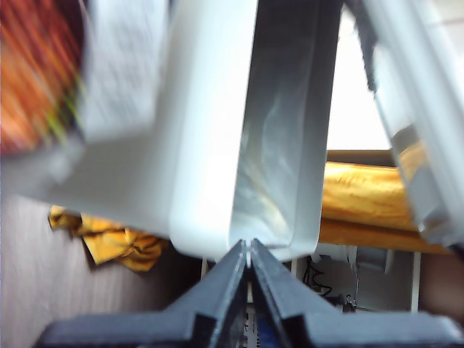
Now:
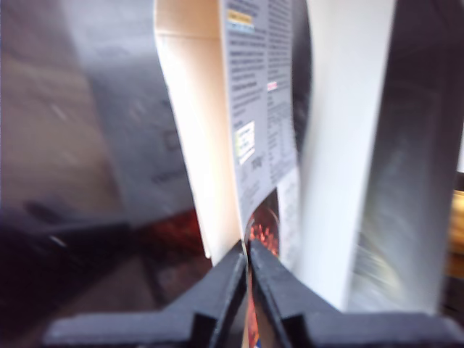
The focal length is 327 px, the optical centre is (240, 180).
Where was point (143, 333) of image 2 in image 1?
on the gripper
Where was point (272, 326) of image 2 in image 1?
on the gripper
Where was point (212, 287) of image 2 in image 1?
on the gripper
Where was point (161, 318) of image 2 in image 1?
on the gripper
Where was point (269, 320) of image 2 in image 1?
on the gripper
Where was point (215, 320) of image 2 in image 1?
on the gripper
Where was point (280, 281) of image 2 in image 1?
on the gripper
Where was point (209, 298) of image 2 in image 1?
on the gripper
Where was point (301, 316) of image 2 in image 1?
on the gripper
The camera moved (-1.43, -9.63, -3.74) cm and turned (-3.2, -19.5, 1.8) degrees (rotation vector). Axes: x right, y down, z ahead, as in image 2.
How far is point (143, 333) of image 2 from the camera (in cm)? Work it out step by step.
Same point in image 1: it moves with the camera, so can't triangulate
Depth by eye: about 5.4 cm
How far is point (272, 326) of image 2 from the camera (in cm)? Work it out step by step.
Same point in image 1: it moves with the camera, so can't triangulate
Depth by eye: about 8.6 cm
